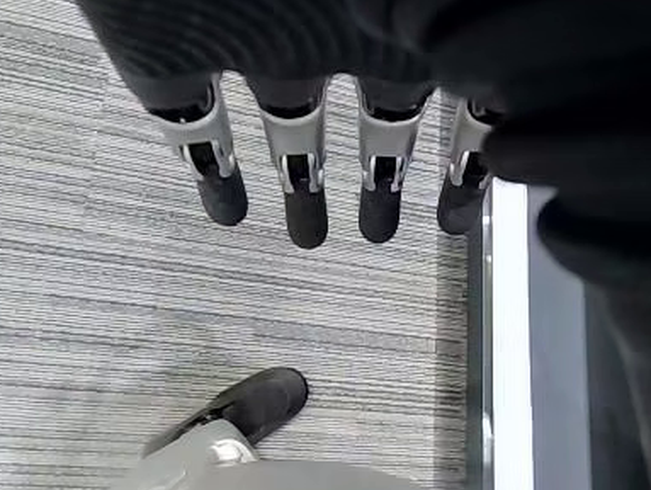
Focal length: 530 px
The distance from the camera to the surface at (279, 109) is 5.3 in.
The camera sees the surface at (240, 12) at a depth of 3.0 in.
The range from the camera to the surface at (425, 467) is 21.5 in.
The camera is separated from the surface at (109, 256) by 21.2 in.
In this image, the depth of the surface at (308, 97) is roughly 5.0 in.
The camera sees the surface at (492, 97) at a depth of 2.7 in.
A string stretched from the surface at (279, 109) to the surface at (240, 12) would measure 2.2 in.
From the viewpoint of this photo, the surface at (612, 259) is 2.4 in away.
